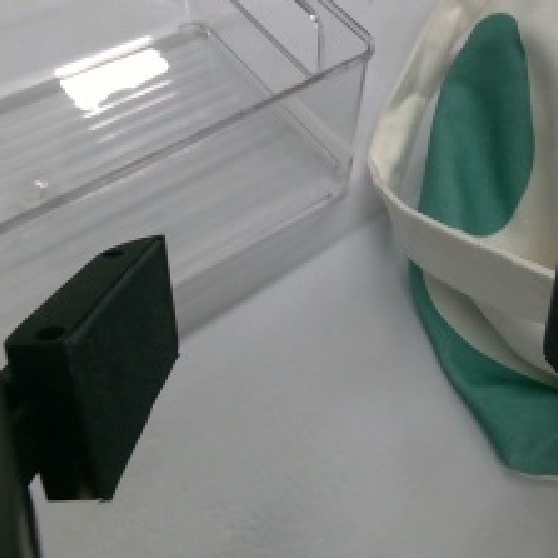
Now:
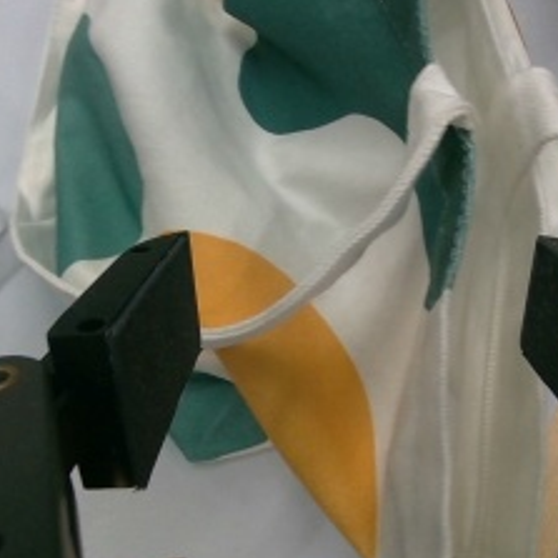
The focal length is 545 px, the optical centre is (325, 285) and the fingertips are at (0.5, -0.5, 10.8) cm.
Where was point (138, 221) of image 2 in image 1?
[510, 207]
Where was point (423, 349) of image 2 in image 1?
out of view
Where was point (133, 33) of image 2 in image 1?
out of view
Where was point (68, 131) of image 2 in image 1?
[450, 114]
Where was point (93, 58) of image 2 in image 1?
[517, 48]
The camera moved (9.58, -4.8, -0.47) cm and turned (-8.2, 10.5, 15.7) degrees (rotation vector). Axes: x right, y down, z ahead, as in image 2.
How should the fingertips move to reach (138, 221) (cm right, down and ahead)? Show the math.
Match in image 1: (510, 207)
Lens distortion: small
Without the rotation = (510, 207) rotated by (8.2, -10.5, -15.7) degrees = (372, 97)
Parallax in x = 372 - 138 = 234 px
Pixels from centre = 372 - 325 = 47 px
Depth = (focal length * move right - pixels from centre * move ahead) / parallax = (545 * 9.58 - 47 * (-0.47)) / 234 = (5221.1 - (-22.09)) / 234 = 5243.19 / 234 = 22.4 cm
Right of the camera = (x - centre x) * depth / focal length = (138 - 325) * 22.4 / 545 = -7.7 cm
Down from the camera = (y - centre y) * depth / focal length = (221 - 285) * 22.4 / 545 = -2.6 cm
Offset = (right, down, depth) - fingertips = (-7.7, -2.6, 22.4) - (0.5, -0.5, 10.8) = (-8.2, -2.1, 11.6) cm
Would the fingertips close on that exact spot? no
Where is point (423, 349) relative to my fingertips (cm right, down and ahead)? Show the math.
Match in image 1: out of view, so can't triangulate
Depth ≈ 15.5 cm
Right of the camera = (x - centre x) * depth / focal length = (423 - 325) * 15.5 / 545 = 2.8 cm
Down from the camera = (y - centre y) * depth / focal length = (349 - 285) * 15.5 / 545 = 1.8 cm
Offset = (right, down, depth) - fingertips = (2.8, 1.8, 15.5) - (0.5, -0.5, 10.8) = (2.3, 2.3, 4.7) cm
Would the fingertips close on that exact spot? no
